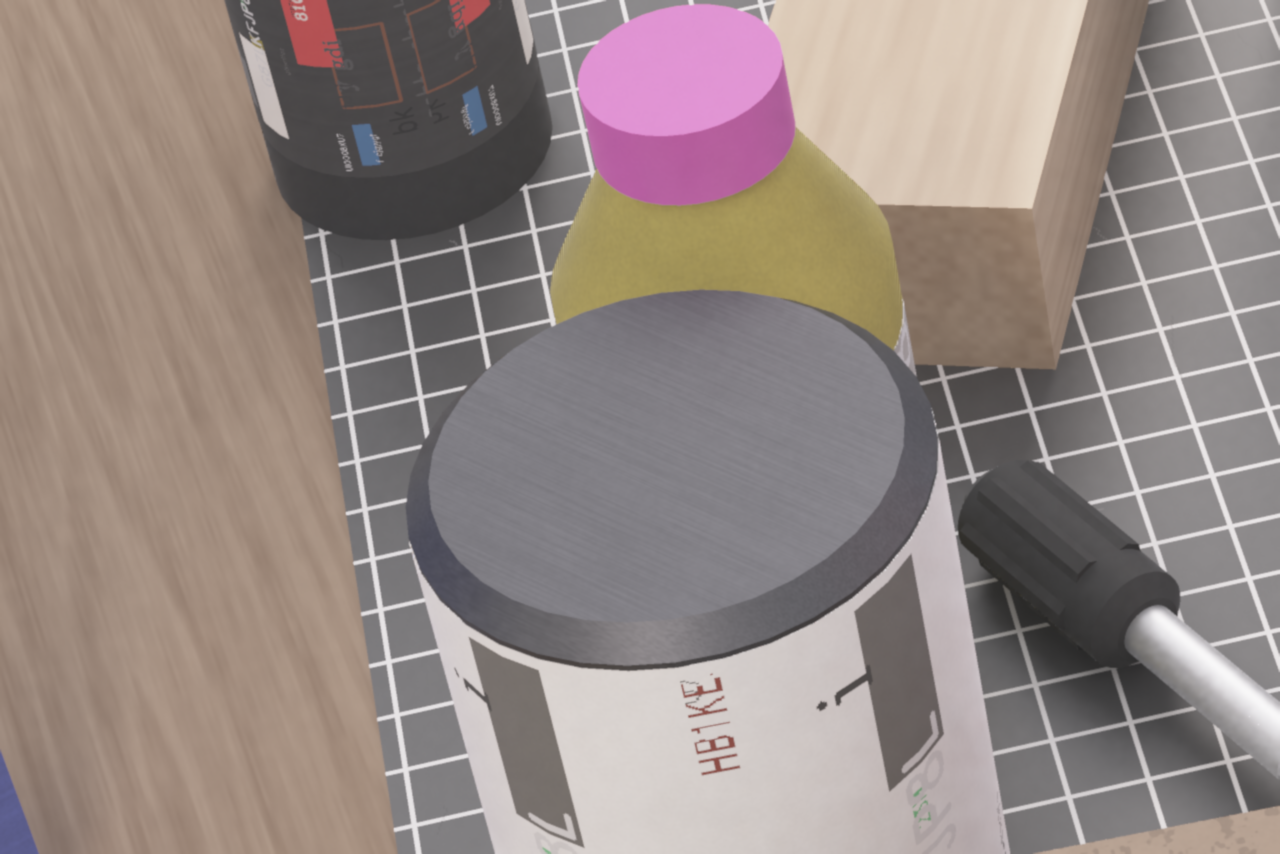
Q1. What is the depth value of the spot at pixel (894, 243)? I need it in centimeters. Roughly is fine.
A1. 81

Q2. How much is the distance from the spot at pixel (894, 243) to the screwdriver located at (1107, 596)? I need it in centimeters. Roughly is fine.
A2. 9

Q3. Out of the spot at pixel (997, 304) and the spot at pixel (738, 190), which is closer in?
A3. spot at pixel (738, 190)

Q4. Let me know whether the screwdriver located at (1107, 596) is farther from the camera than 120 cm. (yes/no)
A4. No

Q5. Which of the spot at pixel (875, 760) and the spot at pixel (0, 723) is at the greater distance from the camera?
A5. spot at pixel (0, 723)

